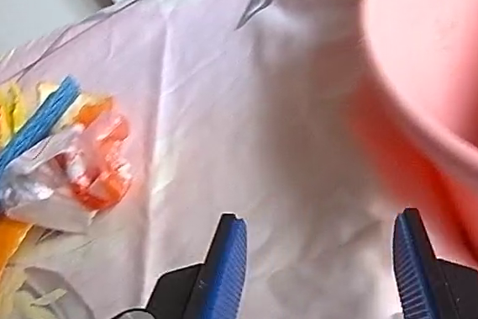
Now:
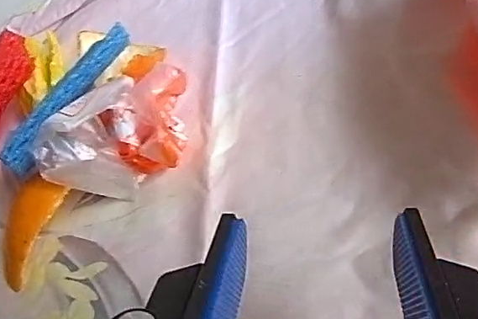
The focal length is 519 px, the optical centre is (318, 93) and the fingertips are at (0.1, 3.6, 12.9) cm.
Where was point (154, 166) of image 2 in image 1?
[102, 203]
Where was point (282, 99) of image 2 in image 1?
[213, 140]
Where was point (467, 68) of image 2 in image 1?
[365, 109]
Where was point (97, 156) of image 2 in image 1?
[53, 195]
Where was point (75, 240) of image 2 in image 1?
[38, 270]
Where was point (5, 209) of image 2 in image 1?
out of view
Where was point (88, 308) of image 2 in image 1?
out of view
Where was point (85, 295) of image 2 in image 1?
[47, 318]
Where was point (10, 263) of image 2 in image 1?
out of view
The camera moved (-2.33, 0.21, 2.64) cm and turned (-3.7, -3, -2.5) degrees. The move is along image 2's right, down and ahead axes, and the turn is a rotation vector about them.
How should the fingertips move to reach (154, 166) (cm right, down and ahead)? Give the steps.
Match in image 1: (102, 203)
Lens distortion: too large to triangulate
Estimated depth ≈ 21.7 cm
Right of the camera ≈ -7.2 cm
Down from the camera ≈ 3.2 cm
From the fingertips = (right, down, depth) − fingertips = (-7.2, 3.2, 21.7) − (0.1, 3.6, 12.9) = (-7.3, -0.4, 8.8) cm
Between the fingers? no
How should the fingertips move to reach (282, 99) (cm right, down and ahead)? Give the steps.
Match in image 1: (213, 140)
Lens distortion: small
Without the rotation = (213, 140) rotated by (3.7, 3, 2.5) degrees = (240, 102)
Disparity in x = 240 − 282 = -42 px
Pixels from centre = 240 − 318 = -78 px
Depth = (focal length × move right − pixels from centre × move ahead) ÷ disparity = (519 × (-2.33) − (-78) × 2.64) ÷ (-42) = (-1209.27 − (-205.92)) ÷ (-42) = -1003.35 ÷ (-42) = 23.9 cm
Right of the camera = (x − centre x) × depth ÷ focal length = (282 − 318) × 23.9 ÷ 519 = -1.7 cm
Down from the camera = (y − centre y) × depth ÷ focal length = (99 − 93) × 23.9 ÷ 519 = 0.3 cm
From the fingertips = (right, down, depth) − fingertips = (-1.7, 0.3, 23.9) − (0.1, 3.6, 12.9) = (-1.8, -3.3, 11.0) cm
Between the fingers? no
